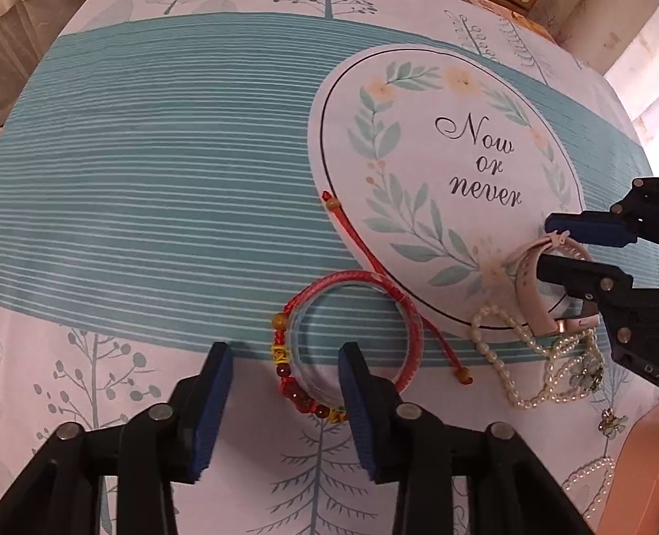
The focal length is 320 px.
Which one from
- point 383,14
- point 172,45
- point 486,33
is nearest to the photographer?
point 172,45

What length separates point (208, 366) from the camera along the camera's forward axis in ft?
0.33

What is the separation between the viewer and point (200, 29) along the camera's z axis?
6.68 inches

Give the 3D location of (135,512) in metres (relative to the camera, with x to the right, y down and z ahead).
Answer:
(-0.035, 0.048, 0.040)

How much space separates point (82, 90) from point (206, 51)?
0.09 metres

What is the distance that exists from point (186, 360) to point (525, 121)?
263 millimetres

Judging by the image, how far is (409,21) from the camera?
20.3 cm

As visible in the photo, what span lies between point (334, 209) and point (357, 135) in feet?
0.15

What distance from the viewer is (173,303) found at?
0.414 feet

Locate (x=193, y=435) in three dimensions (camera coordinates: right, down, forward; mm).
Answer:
(-33, 43, 68)

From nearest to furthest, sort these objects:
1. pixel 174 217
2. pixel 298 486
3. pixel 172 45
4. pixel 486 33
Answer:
pixel 298 486
pixel 174 217
pixel 172 45
pixel 486 33

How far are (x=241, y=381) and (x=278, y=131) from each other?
12.1 centimetres

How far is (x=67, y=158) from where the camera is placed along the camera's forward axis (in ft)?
0.44

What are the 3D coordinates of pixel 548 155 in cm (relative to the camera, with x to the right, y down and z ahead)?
(16.3, -7.9, 18.8)

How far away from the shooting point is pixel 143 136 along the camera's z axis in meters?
0.14

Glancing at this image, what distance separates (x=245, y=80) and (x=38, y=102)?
0.524 ft

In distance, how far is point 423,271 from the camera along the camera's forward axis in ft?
0.48

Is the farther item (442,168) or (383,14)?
(383,14)

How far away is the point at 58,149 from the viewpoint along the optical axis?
13.3 cm

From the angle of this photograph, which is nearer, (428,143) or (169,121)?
(169,121)

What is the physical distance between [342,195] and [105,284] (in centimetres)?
12.0

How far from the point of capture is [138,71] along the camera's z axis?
0.15 metres

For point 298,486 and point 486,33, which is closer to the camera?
point 298,486
